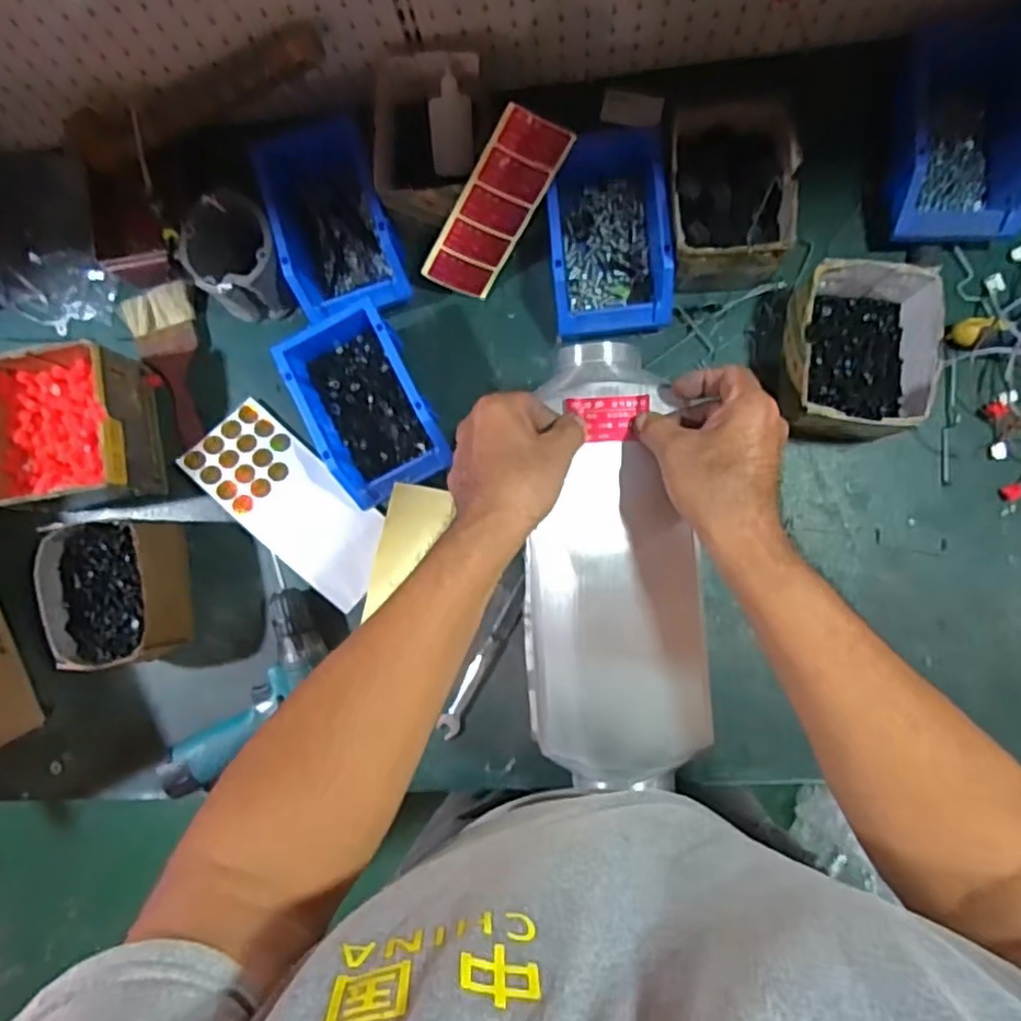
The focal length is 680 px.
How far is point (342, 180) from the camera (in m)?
0.682
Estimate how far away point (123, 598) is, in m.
0.670
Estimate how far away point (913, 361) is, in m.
0.604
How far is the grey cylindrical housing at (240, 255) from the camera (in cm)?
72.9
